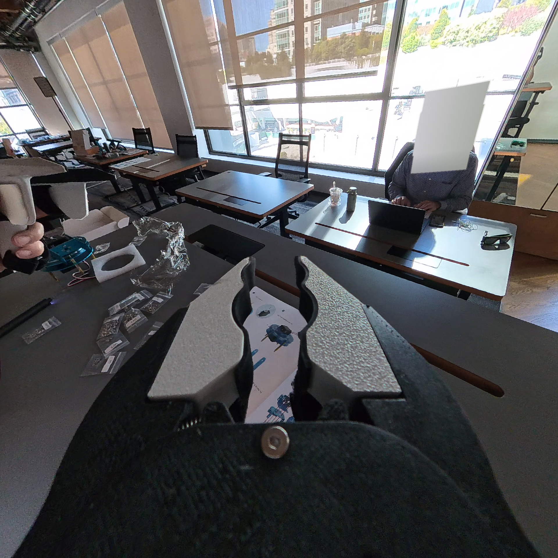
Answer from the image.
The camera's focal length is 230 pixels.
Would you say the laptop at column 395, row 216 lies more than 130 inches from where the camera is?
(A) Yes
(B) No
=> B
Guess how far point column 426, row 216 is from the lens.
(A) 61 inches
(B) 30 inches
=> A
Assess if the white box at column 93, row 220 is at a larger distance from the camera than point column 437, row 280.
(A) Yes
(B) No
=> A
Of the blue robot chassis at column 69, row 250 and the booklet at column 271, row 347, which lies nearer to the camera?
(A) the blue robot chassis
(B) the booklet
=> B
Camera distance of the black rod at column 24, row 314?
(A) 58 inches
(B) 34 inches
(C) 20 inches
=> C
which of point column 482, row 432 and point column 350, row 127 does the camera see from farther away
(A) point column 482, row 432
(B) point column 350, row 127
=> B
